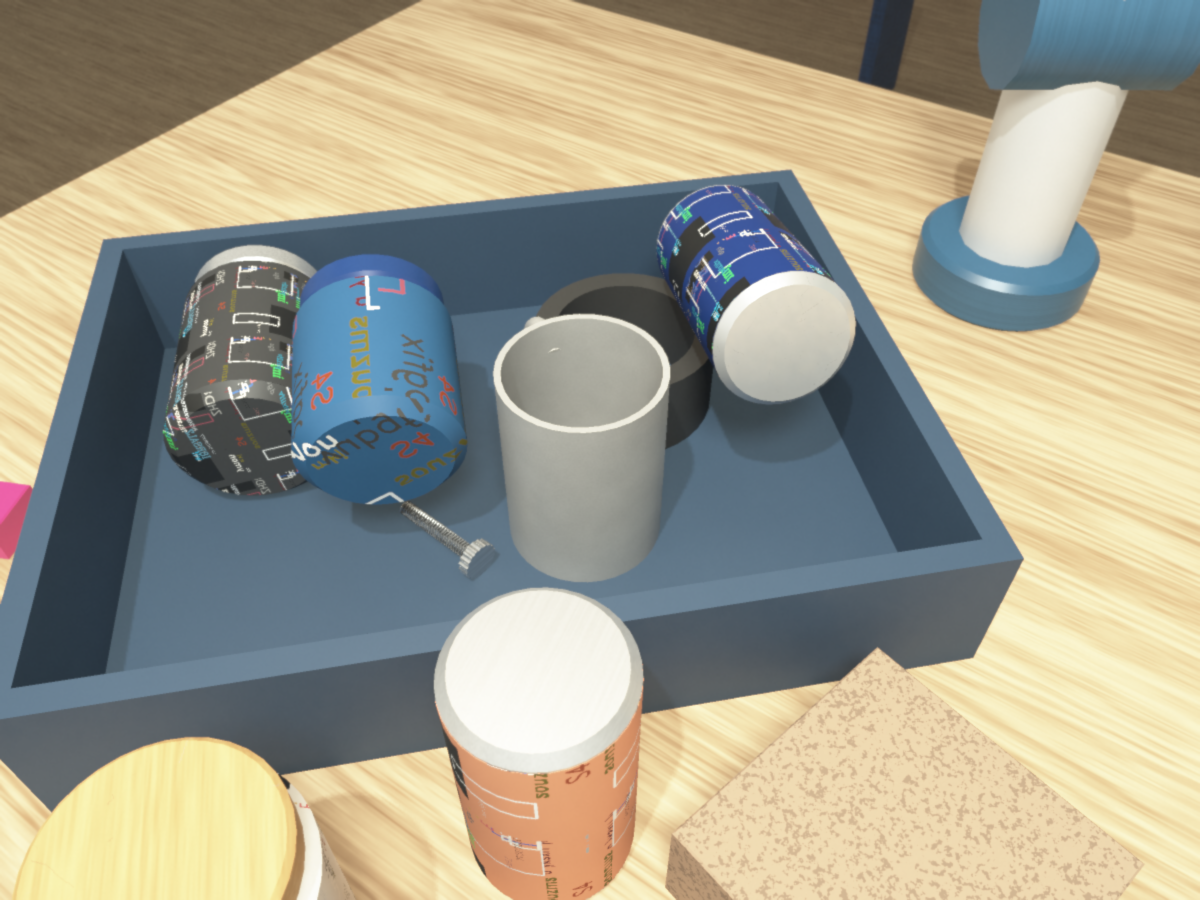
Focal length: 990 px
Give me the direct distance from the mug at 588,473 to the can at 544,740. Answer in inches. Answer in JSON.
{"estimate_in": 5.9}

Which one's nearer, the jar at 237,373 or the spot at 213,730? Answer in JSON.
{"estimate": "spot at 213,730"}

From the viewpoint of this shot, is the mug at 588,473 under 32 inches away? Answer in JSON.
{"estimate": true}

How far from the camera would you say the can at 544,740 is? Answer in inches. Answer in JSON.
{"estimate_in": 11.5}

